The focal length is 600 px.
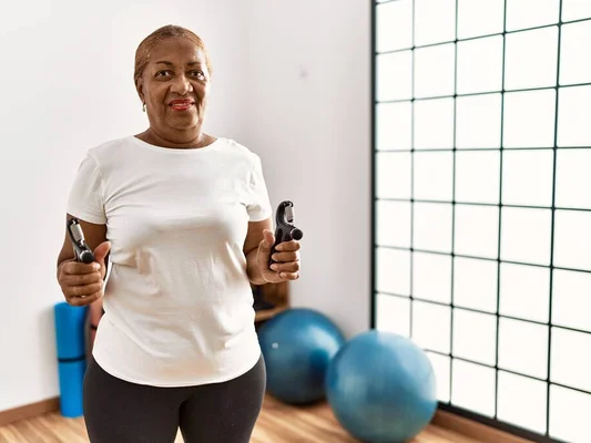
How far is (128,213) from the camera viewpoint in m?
1.22

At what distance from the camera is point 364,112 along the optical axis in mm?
3099

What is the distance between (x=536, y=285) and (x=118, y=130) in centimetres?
223

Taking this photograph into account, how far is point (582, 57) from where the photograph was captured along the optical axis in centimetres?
232

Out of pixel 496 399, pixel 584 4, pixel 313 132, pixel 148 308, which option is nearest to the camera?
pixel 148 308

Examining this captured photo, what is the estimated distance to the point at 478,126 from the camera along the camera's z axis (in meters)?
2.69

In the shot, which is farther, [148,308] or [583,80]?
[583,80]

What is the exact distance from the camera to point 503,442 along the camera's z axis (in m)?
2.64

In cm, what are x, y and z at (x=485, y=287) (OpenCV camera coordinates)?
(86, 30, 272)

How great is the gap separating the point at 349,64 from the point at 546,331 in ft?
5.30

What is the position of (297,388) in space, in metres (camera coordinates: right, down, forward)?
(0.01, 0.84, 3.03)

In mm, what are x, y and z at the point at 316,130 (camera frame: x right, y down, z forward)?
(117, -511, 3355)

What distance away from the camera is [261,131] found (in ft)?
12.2

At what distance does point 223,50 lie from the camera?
3.65 m

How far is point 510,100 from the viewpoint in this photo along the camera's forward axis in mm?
2545

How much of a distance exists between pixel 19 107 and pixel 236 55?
1.36m

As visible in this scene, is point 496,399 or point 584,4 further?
point 496,399

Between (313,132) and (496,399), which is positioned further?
(313,132)

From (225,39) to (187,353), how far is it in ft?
9.22

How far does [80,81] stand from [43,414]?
5.66ft

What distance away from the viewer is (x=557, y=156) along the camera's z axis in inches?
94.6

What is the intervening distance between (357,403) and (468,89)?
4.83ft

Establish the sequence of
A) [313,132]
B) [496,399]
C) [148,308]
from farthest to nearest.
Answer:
[313,132] → [496,399] → [148,308]
